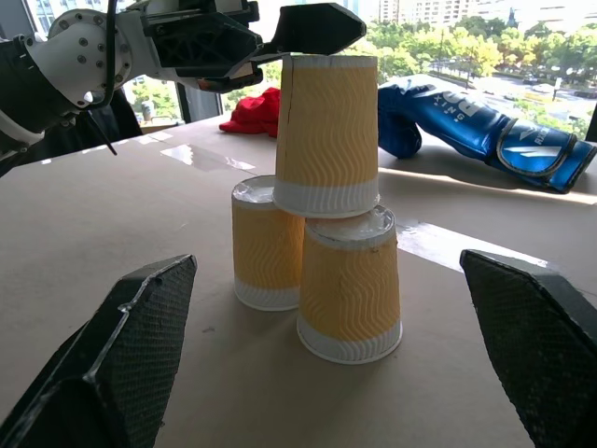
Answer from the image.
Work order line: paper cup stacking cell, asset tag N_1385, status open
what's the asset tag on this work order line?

The asset tag is N_1385.

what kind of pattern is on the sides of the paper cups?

Wavy vertical lines

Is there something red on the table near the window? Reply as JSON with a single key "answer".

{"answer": "yes"}

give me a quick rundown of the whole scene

Three upside-down paper cups are stacked in a small pyramid on a table, with a robot arm's gripper at the top one. Dark gripper fingers frame the bottom corners of the view. Behind the cups are a red item and a shiny blue item, with trees and buildings visible through the window.

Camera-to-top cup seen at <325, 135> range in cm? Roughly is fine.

about 20 centimeters

